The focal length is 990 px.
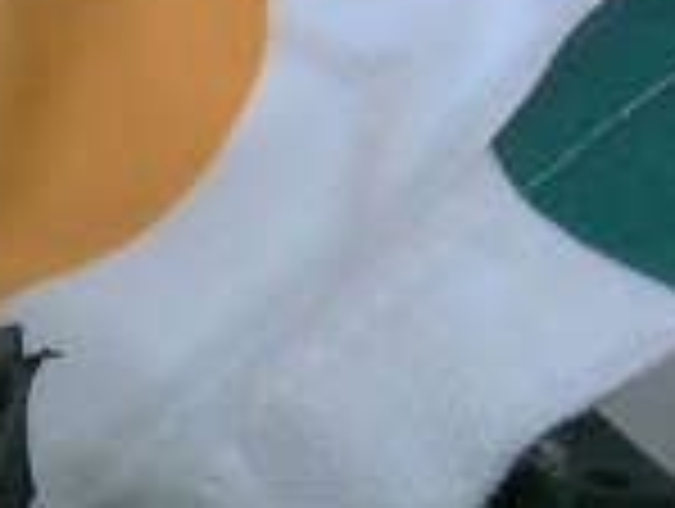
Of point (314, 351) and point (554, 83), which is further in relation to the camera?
point (554, 83)

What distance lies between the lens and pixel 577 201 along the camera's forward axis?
121 mm

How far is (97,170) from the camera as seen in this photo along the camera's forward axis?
0.143m

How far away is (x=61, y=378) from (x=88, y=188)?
0.113 feet

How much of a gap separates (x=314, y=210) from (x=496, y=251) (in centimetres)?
3.7

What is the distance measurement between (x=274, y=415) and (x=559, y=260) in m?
0.034

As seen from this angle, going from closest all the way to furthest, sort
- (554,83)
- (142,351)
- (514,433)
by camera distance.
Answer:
(514,433) < (142,351) < (554,83)

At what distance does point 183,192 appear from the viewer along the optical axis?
0.478ft

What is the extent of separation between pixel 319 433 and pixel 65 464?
1.28 inches

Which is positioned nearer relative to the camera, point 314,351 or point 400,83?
point 314,351

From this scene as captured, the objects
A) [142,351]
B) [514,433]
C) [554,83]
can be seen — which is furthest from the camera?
[554,83]

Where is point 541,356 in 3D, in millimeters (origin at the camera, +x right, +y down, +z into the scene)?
(19, 10, 97)

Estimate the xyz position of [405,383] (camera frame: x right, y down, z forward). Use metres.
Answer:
(0.006, 0.012, 0.096)

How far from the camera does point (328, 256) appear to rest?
0.132 metres

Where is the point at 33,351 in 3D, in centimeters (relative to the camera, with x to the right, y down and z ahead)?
(-3.8, 1.2, 11.9)

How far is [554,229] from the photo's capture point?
4.42 inches

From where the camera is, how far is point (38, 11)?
0.495ft

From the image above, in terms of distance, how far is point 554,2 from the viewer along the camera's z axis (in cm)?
17.5

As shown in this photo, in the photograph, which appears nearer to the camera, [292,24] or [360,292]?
[360,292]

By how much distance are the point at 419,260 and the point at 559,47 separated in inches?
2.64

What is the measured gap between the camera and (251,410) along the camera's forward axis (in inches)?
3.80

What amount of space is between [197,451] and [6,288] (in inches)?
1.85

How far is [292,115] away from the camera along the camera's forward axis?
0.157 meters
